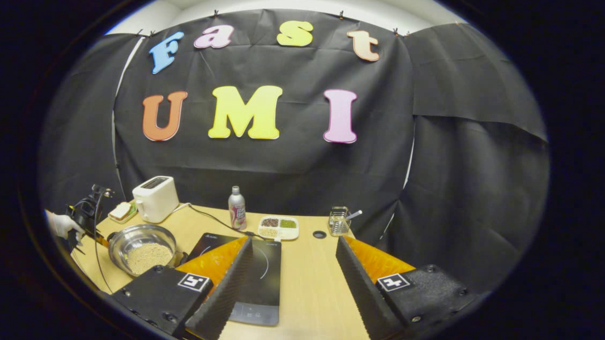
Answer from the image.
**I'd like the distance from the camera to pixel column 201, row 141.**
758 mm.

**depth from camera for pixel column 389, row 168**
851 mm.

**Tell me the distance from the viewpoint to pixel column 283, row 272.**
410 mm.

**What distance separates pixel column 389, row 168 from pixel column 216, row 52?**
1198 mm.

